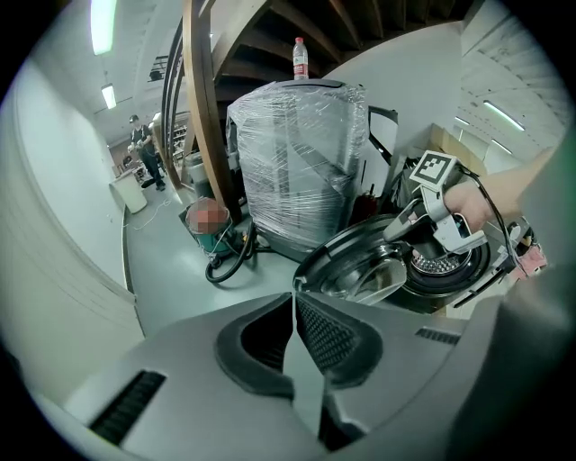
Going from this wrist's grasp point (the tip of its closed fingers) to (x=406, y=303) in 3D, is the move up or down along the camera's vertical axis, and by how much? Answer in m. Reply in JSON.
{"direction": "down", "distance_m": 0.436}

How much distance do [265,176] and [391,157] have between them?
1187 mm

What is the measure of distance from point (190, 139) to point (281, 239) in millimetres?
1468

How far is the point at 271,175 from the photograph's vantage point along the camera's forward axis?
64.3 cm

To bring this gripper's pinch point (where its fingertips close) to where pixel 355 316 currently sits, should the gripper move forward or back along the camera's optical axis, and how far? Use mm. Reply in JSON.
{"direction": "back", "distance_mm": 50}

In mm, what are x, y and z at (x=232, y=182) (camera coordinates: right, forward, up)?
(-501, 1137, 403)

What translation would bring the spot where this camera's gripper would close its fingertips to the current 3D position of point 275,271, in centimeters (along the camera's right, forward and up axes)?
(-10.3, 87.8, -28.1)

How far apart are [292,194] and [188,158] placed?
1233mm

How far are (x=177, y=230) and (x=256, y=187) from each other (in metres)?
1.288

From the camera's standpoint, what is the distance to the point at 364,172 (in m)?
1.117

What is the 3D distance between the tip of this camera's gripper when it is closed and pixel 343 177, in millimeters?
569

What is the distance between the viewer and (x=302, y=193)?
62.8cm

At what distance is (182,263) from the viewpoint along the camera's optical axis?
103.1 cm

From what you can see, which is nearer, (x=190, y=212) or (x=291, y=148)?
(x=291, y=148)

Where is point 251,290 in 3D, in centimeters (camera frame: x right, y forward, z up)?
(-25.9, 88.6, -44.7)

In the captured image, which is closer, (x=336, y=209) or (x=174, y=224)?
(x=336, y=209)

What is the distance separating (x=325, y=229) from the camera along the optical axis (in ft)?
2.348

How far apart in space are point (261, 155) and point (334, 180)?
0.361 metres

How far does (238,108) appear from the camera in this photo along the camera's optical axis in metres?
0.506

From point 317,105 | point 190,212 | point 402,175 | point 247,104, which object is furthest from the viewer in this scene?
point 190,212

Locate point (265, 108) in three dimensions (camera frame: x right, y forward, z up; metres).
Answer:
(-0.092, 0.449, 0.488)

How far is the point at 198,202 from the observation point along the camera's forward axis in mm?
892

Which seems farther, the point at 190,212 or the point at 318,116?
the point at 190,212

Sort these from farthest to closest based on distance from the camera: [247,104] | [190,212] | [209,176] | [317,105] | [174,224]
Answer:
[174,224], [209,176], [190,212], [247,104], [317,105]

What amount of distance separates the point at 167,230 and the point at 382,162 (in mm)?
2422

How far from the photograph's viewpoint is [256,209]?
87.3cm

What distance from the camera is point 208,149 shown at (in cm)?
82.2
